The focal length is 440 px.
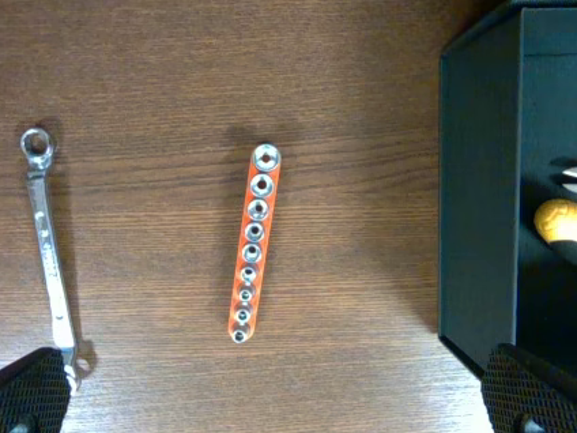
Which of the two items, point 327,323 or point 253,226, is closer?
point 253,226

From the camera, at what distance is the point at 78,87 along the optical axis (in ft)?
0.870

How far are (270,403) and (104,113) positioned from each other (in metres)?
0.212

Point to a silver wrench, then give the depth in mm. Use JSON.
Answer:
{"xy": [48, 252], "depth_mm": 264}

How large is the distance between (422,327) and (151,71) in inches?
9.21

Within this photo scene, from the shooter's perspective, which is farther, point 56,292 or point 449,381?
point 449,381

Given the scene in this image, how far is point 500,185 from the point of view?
0.209m

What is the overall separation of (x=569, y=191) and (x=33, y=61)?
1.121ft

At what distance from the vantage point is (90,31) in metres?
0.262

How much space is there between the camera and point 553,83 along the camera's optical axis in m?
0.274

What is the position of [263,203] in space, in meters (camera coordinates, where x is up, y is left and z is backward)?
(0.008, 0.015, -0.259)

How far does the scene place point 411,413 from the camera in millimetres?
293

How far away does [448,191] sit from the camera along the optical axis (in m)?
0.269

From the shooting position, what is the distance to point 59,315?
0.886 feet

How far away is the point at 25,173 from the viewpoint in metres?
0.269

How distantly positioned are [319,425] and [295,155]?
0.176 meters

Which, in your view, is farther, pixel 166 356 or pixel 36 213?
pixel 166 356

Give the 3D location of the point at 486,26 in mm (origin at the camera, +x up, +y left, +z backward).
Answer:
(95, -99, -221)
